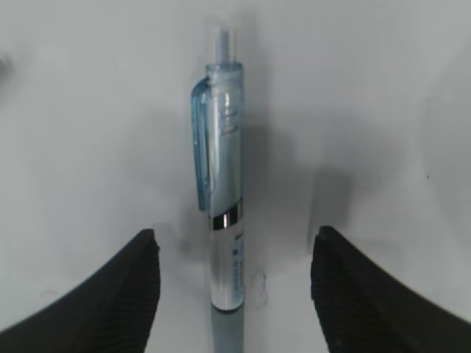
Operator: Checking: how far is the light-blue pen @ 224,214 from my camera right now? Use cm.
Robot: around 12 centimetres
Operator: In its own camera frame, must the tool tip rise or drop to point straight at the light-blue pen @ 224,214?
Robot: up
